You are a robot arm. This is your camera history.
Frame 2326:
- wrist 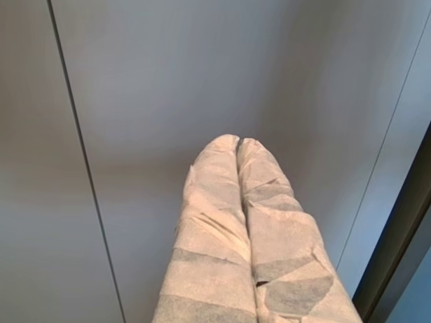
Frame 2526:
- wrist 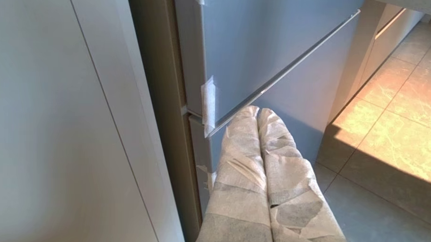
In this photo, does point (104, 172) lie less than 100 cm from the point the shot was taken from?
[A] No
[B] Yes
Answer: [B]
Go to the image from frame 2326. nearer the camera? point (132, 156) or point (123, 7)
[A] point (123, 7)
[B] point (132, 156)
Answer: [A]
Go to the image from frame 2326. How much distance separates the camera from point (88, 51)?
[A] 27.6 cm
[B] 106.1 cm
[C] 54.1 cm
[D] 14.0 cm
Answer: [C]
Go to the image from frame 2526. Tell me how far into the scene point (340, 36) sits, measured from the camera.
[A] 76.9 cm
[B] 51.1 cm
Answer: [A]
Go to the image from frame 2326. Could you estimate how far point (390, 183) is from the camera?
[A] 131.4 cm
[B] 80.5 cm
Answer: [B]
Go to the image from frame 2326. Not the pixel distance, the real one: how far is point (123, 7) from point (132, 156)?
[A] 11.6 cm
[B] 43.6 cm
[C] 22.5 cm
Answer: [C]
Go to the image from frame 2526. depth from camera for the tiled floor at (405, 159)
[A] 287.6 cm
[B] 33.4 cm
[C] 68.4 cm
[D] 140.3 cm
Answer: [D]
